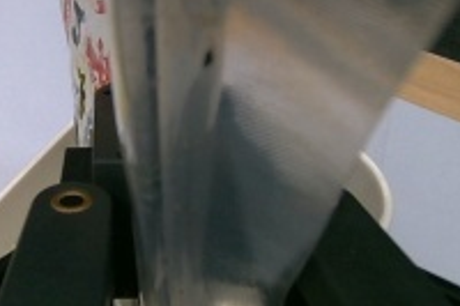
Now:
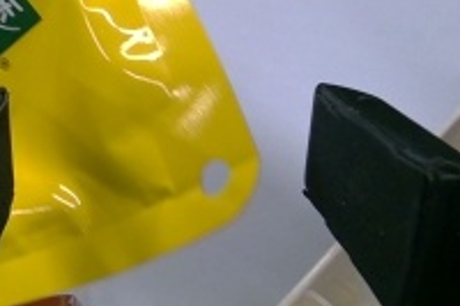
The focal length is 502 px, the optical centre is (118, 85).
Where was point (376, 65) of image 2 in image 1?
[60, 80]
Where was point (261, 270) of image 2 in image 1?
out of view
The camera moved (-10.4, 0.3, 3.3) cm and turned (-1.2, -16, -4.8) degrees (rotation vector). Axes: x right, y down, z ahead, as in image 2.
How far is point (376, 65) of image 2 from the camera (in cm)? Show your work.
Same point in image 1: (60, 80)
Lens distortion: small
Corrected for the turn = (60, 80) rotated by (1.2, 16, 4.8) degrees = (202, 70)
Shift in x = 202 − 376 = -174 px
Pixels from centre = 202 − 118 = 84 px
Depth = (focal length × move right − pixels from centre × move ahead) ÷ shift = (502 × (-10.4) − 84 × 3.3) ÷ (-174) = (-5220.8 − 277.2) ÷ (-174) = -5498 ÷ (-174) = 31.6 cm
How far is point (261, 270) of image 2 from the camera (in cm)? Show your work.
Same point in image 1: out of view, so can't triangulate
Depth by eye ≈ 24.4 cm
